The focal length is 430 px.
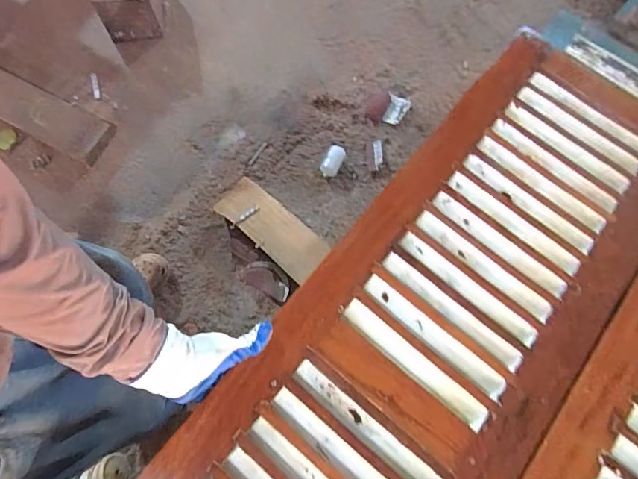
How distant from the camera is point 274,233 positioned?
1.26 m

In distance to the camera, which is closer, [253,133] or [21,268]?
[21,268]

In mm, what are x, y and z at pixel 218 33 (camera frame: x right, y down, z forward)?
(-350, -701, 1448)

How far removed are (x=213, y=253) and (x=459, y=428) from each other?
93.1cm

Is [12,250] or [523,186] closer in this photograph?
[12,250]

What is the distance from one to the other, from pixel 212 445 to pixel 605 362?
1.596 feet

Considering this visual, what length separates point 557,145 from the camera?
0.69 meters

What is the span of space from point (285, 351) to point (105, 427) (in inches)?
13.28

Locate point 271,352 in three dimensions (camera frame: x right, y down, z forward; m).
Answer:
(-0.059, 0.135, 0.514)

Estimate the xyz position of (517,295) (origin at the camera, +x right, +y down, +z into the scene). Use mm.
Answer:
(260, 74, 594)

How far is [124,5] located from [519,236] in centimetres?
133.8

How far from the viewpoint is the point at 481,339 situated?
56.7cm

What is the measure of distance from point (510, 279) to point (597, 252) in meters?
0.14

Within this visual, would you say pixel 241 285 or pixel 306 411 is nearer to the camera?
pixel 306 411

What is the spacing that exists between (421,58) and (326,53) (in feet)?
1.07

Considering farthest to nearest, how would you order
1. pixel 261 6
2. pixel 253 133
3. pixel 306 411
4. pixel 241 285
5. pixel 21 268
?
pixel 261 6 > pixel 253 133 > pixel 241 285 > pixel 306 411 > pixel 21 268

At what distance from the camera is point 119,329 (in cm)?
37.7

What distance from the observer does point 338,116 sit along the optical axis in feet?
4.73

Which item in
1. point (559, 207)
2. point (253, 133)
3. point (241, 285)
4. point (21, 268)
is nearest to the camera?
point (21, 268)

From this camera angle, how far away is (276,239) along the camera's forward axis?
1256mm

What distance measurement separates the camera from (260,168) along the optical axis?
1.37 m

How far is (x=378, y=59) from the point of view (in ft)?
4.96

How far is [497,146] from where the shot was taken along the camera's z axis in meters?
0.67
